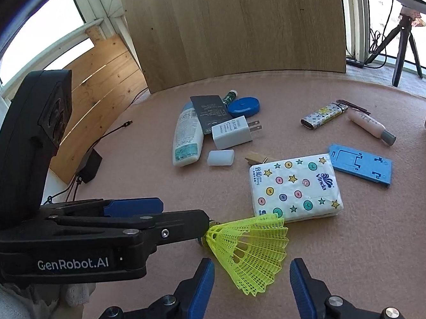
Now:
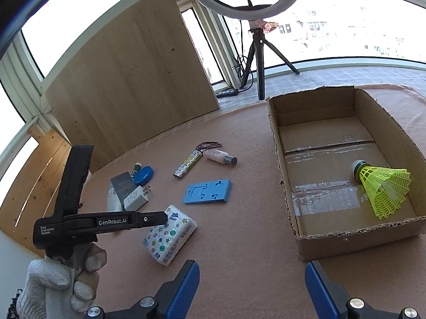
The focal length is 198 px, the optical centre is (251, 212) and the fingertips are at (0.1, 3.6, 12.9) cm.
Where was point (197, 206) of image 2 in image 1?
[346, 177]
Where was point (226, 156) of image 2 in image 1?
[385, 131]
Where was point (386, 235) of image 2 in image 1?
out of view
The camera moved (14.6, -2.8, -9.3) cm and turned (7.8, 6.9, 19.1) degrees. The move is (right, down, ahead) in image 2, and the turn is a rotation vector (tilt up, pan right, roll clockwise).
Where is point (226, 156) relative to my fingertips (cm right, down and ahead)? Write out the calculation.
Match in image 1: (385, 131)
Lens distortion: too large to triangulate
Depth by eye ≈ 31.3 cm
Right of the camera ≈ -4.1 cm
Down from the camera ≈ -9.2 cm
Offset = (right, down, depth) − fingertips = (-4.1, -9.2, 31.3) − (0.1, 3.6, 12.9) = (-4.2, -12.8, 18.4) cm
Is that point where the fingertips would close? no
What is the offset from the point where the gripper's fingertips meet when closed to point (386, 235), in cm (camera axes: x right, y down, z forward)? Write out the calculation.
Match in image 1: out of view, so can't triangulate
Depth by eye ≈ 14.7 cm
Right of the camera ≈ 12.1 cm
Down from the camera ≈ 2.0 cm
Offset = (right, down, depth) − fingertips = (12.1, 2.0, 14.7) − (0.1, 3.6, 12.9) = (12.0, -1.6, 1.8) cm
Is that point where the fingertips would close? no
